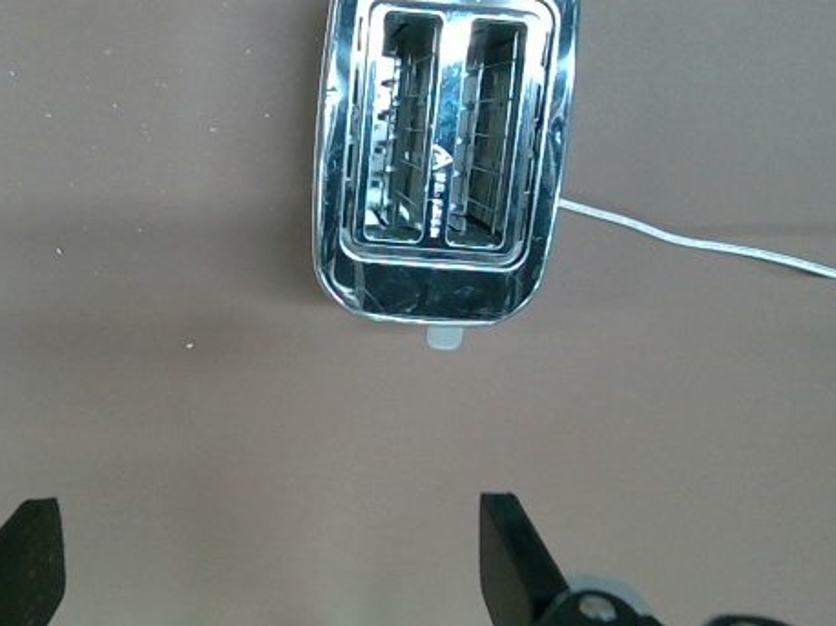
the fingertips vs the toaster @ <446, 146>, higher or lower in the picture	lower
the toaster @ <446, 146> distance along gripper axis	0.279 m
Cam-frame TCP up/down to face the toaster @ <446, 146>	up
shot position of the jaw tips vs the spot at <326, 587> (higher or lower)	higher
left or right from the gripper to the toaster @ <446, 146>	right
